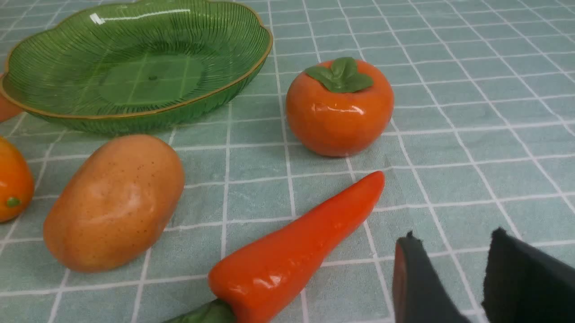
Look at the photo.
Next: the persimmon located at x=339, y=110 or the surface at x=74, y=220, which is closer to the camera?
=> surface at x=74, y=220
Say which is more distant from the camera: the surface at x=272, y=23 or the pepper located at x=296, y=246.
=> surface at x=272, y=23
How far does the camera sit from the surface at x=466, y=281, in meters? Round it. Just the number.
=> 0.25
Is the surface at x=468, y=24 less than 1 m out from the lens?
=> yes
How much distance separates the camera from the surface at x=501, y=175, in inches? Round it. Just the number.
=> 12
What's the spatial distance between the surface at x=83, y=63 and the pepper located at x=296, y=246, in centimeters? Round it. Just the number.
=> 35
